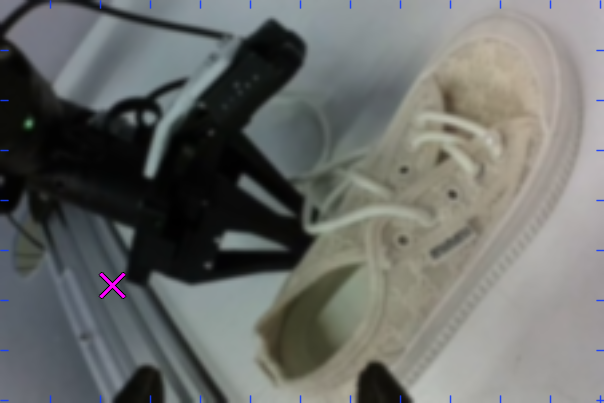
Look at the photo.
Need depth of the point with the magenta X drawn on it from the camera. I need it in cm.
38.2 cm
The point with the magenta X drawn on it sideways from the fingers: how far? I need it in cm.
Left: 13.4 cm
